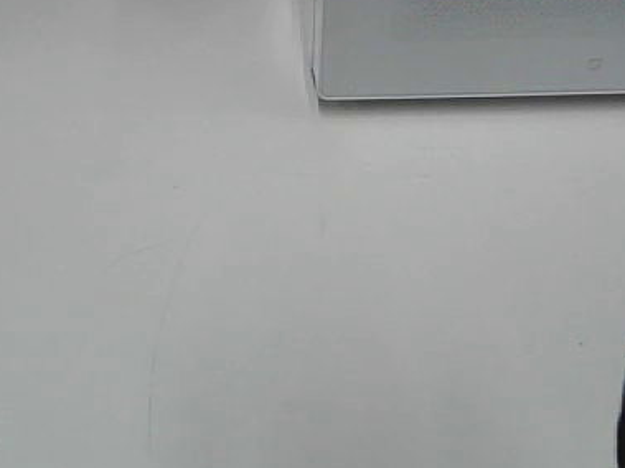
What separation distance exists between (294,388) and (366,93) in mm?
200

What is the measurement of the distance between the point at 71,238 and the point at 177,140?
0.306 feet

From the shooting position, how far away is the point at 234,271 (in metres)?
0.426

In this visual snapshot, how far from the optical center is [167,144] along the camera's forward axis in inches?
19.32

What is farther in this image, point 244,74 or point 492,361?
point 244,74

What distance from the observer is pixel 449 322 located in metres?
0.408

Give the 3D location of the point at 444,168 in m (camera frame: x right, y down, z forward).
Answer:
(0.078, -0.038, 0.480)

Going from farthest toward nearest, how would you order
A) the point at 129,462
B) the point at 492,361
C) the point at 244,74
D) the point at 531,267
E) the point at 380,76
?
the point at 244,74 > the point at 380,76 > the point at 531,267 > the point at 492,361 > the point at 129,462

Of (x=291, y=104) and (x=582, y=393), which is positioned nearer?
(x=582, y=393)

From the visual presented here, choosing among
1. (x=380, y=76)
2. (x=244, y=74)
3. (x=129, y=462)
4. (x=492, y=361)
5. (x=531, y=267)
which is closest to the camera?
(x=129, y=462)

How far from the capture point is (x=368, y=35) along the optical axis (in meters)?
0.461

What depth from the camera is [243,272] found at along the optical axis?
42.6 centimetres

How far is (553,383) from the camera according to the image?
0.387 m

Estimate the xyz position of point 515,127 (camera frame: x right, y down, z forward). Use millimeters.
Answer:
(125, -66, 505)

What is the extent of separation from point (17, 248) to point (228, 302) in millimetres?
120

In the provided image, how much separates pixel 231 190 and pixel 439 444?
0.613ft

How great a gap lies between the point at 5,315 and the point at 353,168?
0.208 m

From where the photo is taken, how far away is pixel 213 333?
40.0 cm

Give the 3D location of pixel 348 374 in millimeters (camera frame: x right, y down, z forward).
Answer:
(17, 67, 387)

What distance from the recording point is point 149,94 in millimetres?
521

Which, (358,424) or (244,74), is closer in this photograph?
(358,424)

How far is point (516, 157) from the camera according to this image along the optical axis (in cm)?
48.7

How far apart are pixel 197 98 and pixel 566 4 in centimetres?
22.9
